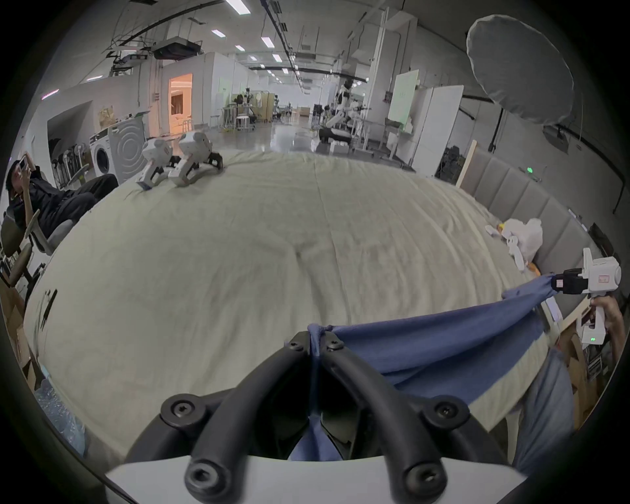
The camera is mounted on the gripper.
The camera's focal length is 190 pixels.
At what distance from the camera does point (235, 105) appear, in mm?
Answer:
About 4131 millimeters from the camera.
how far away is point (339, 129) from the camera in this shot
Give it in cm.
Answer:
Roughly 356.2 centimeters from the viewpoint.
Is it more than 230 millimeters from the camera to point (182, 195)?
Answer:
Yes.
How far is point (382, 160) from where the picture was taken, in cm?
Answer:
About 322.5 centimeters from the camera.
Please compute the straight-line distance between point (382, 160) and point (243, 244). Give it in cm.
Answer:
My estimate is 370.2 centimeters.
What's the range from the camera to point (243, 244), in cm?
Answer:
About 32.1 centimeters.
